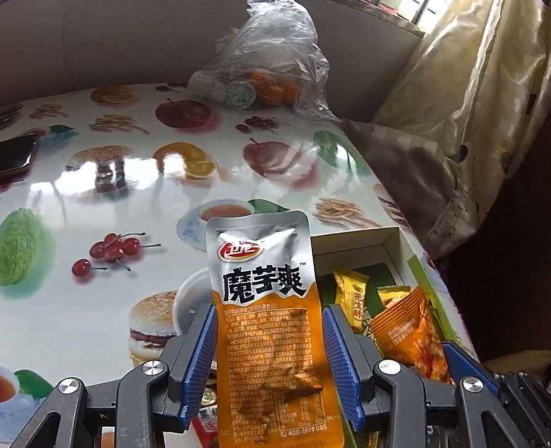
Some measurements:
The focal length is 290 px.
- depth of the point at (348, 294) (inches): 9.7
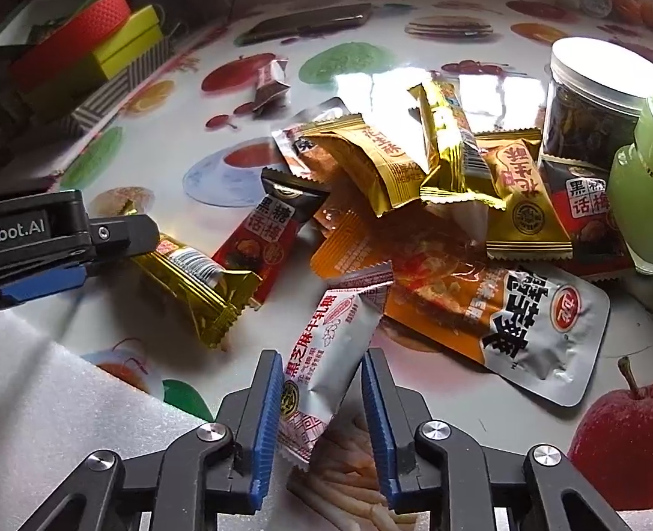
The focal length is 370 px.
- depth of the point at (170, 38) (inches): 20.7
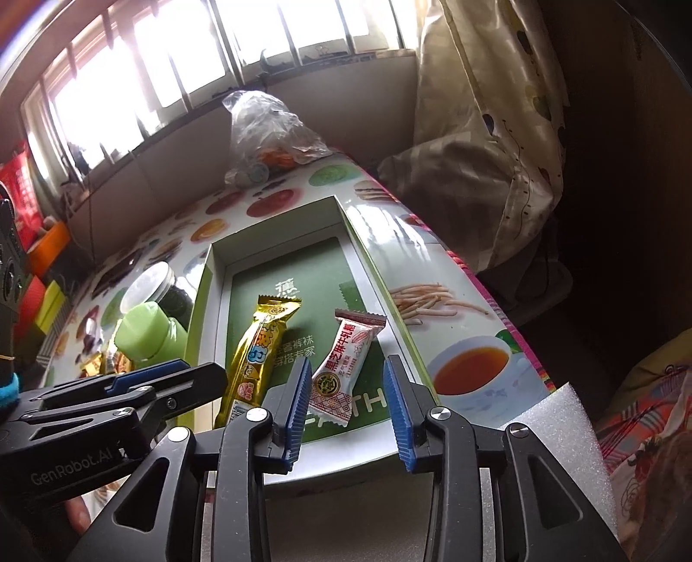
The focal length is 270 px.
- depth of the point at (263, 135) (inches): 16.2
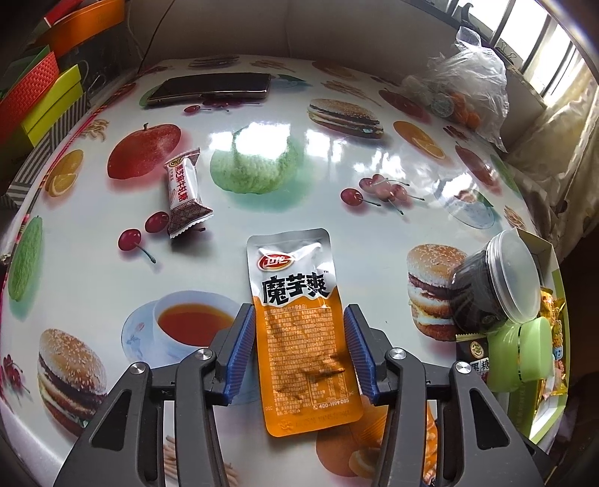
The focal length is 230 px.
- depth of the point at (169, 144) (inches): 7.0
